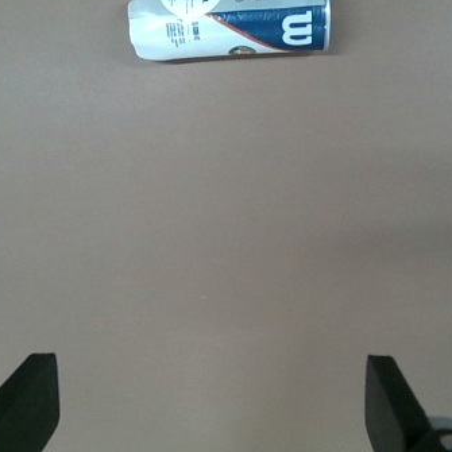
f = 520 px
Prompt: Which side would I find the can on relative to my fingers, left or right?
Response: left

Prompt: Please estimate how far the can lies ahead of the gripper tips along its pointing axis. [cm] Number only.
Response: 39.1

